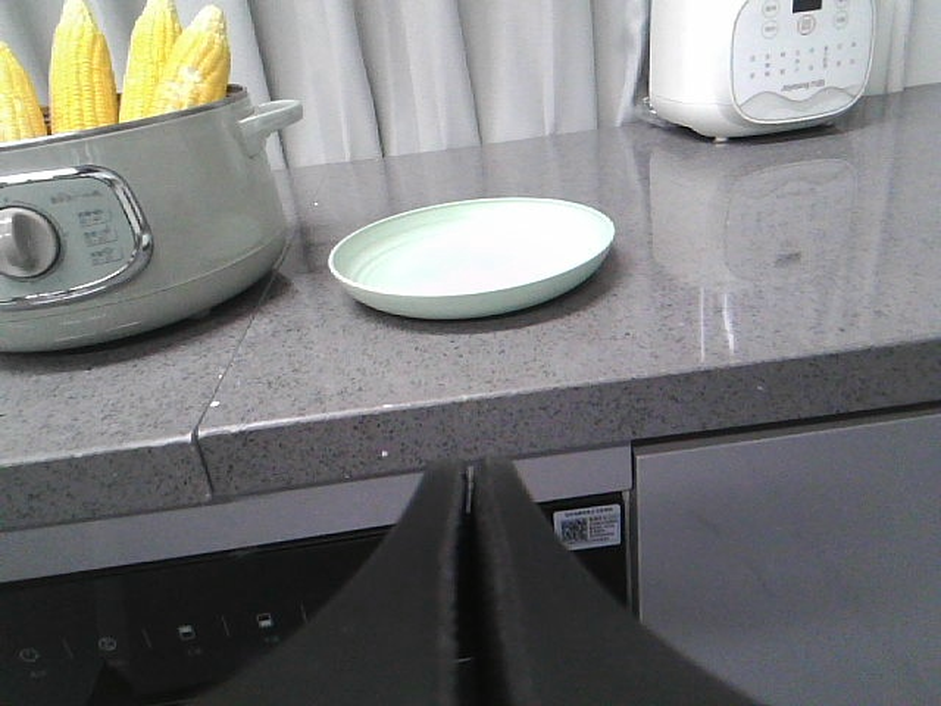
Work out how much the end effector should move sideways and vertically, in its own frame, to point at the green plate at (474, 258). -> 0.7 cm right, 7.2 cm down
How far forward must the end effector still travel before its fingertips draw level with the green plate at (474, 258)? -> about 42.3 cm
